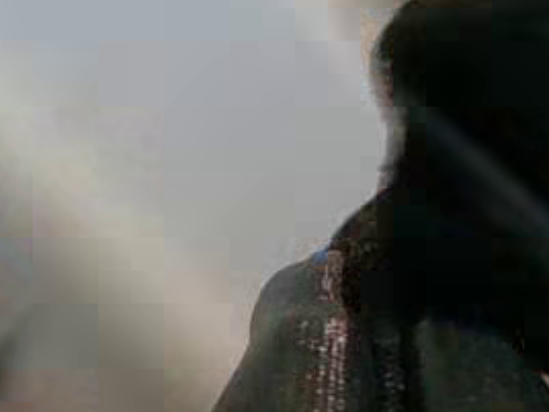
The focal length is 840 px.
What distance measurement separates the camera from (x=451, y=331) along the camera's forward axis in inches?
2.71

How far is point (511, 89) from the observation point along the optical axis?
0.07 m

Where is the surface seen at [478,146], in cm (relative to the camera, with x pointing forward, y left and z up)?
(7.2, -1.8, 0.5)

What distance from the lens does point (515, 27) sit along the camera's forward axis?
0.07 m

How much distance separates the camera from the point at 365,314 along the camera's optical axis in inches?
2.90

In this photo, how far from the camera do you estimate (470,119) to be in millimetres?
71

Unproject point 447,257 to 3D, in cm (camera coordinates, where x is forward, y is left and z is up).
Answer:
(7.4, -1.6, -0.5)

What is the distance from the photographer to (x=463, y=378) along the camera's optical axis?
0.06 meters

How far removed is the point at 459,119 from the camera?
72mm

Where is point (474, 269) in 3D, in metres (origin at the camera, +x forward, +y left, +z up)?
(0.073, -0.018, -0.006)

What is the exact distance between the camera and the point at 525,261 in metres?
0.07

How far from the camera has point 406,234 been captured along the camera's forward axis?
0.08 m
